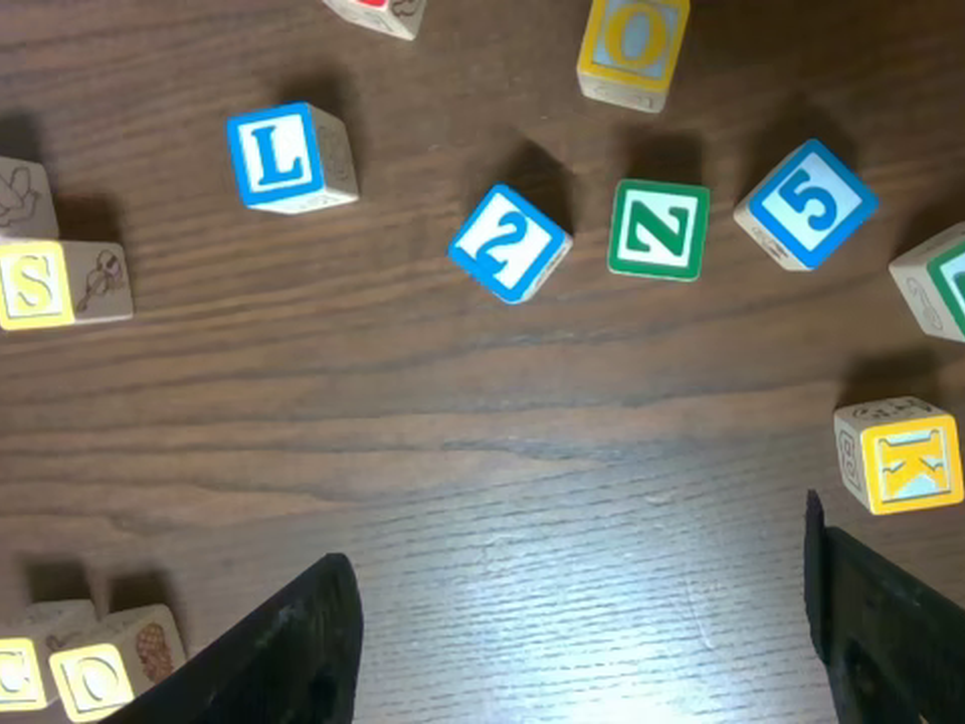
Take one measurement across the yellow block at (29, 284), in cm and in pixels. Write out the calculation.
True size ≈ 3.0 cm
Edge pixels: (23, 243), (37, 327)
Apparent size = sqrt((37 - 23)^2 + (327 - 243)^2) = 85 px
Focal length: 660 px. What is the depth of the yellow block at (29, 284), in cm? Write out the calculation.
Distance = focal length * true size / apparent size = 660 * 3.0 / 85 = 23.3 cm
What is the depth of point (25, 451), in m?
0.275
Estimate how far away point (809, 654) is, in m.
0.255
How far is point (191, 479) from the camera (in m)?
0.270
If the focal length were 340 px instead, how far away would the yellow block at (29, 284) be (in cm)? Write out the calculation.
Distance = focal length * true size / apparent size = 340 * 3.0 / 85 = 12.0 cm
